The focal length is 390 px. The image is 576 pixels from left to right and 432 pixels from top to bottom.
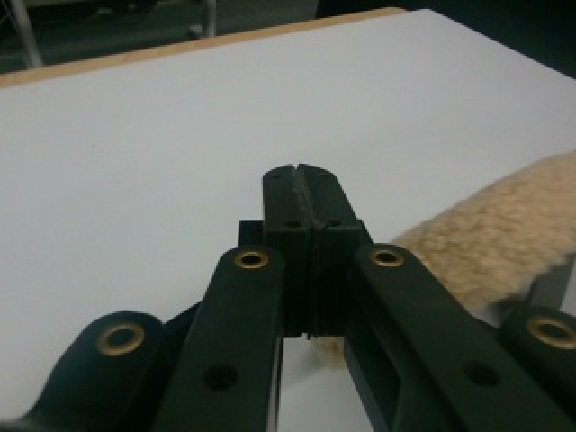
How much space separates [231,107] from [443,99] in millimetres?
237

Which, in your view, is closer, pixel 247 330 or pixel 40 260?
pixel 247 330

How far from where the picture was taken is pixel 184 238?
242 mm

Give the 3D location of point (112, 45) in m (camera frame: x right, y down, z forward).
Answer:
(-0.761, -0.738, 1.652)

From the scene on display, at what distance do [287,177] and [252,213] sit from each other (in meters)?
0.153

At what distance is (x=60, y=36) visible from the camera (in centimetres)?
162.9

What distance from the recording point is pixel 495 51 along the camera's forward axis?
572 millimetres

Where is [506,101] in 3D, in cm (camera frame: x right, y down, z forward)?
(25.0, -13.1, 45.7)

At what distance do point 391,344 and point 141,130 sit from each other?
29.2cm

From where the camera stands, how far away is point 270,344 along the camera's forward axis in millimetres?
58

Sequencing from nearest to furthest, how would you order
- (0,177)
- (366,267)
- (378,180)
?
(366,267) → (0,177) → (378,180)

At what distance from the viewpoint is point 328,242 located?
0.088 meters

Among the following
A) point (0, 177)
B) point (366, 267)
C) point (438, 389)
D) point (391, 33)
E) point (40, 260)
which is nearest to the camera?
point (438, 389)

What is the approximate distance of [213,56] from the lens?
415 mm

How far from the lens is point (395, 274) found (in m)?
0.074

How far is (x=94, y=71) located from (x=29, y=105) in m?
0.074

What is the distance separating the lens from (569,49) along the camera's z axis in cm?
59.8

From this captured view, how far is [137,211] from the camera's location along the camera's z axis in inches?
9.84

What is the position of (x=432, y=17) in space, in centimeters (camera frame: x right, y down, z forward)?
(23.3, -32.1, 63.9)

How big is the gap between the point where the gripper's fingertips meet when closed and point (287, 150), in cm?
22.0

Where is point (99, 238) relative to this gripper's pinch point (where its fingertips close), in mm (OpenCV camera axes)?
(-113, 18, 122)

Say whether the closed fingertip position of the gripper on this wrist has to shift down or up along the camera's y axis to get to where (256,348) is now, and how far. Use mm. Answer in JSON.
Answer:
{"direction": "down", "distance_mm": 24}

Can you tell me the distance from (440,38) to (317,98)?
297 millimetres

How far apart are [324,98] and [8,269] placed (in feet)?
0.996

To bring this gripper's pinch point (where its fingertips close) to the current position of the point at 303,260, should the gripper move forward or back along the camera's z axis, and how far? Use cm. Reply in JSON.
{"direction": "back", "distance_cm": 1.9}

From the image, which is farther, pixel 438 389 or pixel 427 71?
pixel 427 71

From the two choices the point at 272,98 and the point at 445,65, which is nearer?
the point at 272,98
